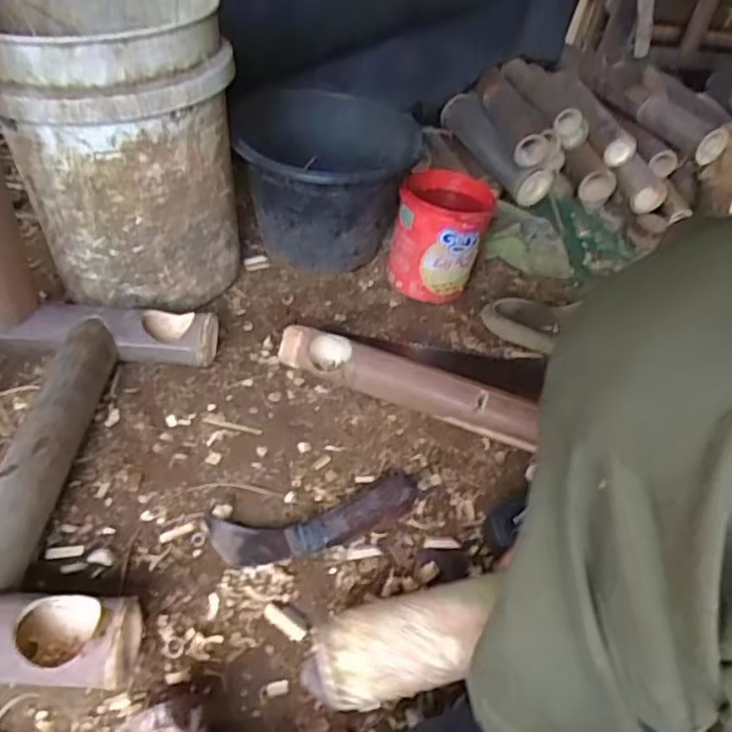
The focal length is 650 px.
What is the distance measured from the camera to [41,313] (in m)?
0.779

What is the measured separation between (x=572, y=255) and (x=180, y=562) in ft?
2.840

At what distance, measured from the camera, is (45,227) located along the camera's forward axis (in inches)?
32.20

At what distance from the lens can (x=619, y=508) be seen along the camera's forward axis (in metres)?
0.208

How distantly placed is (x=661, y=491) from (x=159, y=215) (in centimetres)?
73.4

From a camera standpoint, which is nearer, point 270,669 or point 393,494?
point 270,669

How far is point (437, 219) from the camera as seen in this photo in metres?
0.897

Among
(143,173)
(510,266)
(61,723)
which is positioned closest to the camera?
(61,723)

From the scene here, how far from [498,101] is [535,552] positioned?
1.223 meters

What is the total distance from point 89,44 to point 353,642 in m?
0.616

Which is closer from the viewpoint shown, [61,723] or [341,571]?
[61,723]

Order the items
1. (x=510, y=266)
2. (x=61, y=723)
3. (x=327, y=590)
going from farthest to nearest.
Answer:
(x=510, y=266) > (x=327, y=590) > (x=61, y=723)

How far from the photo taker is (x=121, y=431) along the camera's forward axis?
2.427 ft

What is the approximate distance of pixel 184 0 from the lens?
80.8 cm

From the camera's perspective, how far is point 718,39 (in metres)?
2.051

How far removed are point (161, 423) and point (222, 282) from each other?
0.258 metres

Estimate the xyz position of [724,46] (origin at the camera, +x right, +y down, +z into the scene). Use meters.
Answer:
(1.143, -1.021, 2.080)

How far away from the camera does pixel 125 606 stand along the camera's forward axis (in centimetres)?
52.8

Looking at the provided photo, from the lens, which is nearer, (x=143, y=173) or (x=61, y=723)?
(x=61, y=723)

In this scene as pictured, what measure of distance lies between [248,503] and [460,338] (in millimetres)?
416

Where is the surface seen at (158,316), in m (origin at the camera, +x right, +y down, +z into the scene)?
(-0.265, -0.064, 0.818)

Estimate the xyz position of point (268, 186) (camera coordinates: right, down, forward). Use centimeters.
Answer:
(-13.7, -25.2, 90.3)

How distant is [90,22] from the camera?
2.857 feet
